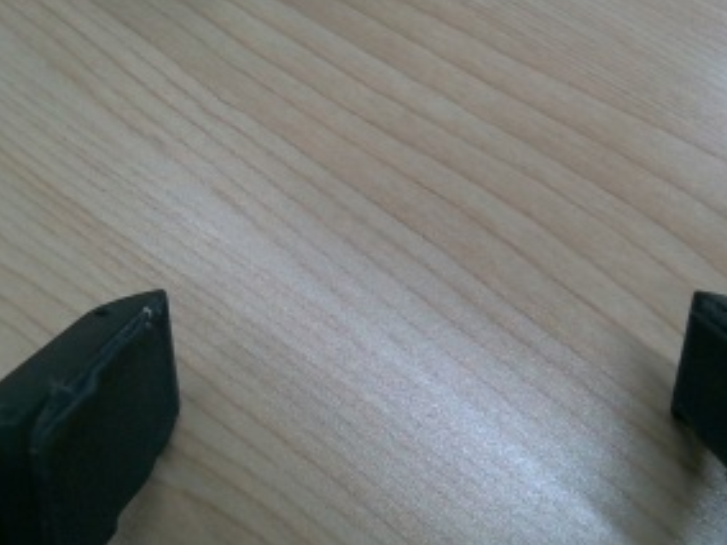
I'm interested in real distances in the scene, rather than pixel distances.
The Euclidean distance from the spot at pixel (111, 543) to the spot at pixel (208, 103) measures 0.10m.
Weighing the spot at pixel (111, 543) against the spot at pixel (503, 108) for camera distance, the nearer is the spot at pixel (111, 543).
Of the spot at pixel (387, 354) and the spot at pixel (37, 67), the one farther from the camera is the spot at pixel (37, 67).
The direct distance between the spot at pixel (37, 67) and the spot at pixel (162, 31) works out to 0.03m.
